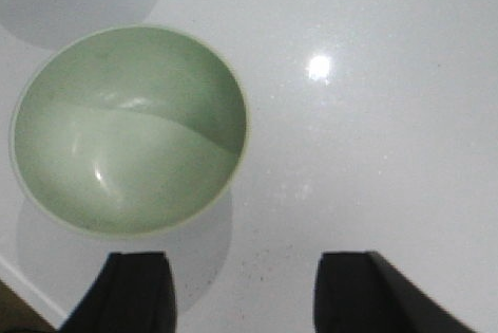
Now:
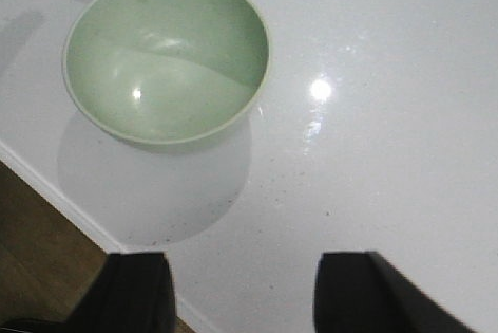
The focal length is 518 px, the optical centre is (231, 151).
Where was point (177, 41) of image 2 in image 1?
[145, 99]
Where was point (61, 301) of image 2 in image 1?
hidden
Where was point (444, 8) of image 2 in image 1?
[445, 42]
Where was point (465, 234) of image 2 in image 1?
[472, 314]
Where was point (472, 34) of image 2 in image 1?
[476, 72]
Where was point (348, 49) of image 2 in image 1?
[338, 94]
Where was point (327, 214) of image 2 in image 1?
hidden
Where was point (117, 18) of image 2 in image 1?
[74, 79]
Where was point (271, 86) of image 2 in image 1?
[253, 142]
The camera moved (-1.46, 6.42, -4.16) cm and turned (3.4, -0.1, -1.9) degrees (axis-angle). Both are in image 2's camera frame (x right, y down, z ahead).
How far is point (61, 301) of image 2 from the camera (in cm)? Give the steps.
In image 1: hidden, so can't triangulate
Depth by eye ≈ 109.7 cm
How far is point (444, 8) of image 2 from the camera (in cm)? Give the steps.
In image 1: (445, 42)
Lens distortion: small
Corrected for the turn = (445, 42) rotated by (-3.4, 0.1, 1.9) degrees = (447, 81)
Disparity in y = 81 − 8 = 73 px
Pixels from centre = 81 − 151 = -70 px
Depth = (focal length × move down − pixels from centre × move ahead) ÷ disparity = (518 × 6.42 − (-70) × (-4.16)) ÷ 73 = (3325.56 − 291.2) ÷ 73 = 3034.36 ÷ 73 = 41.6 cm
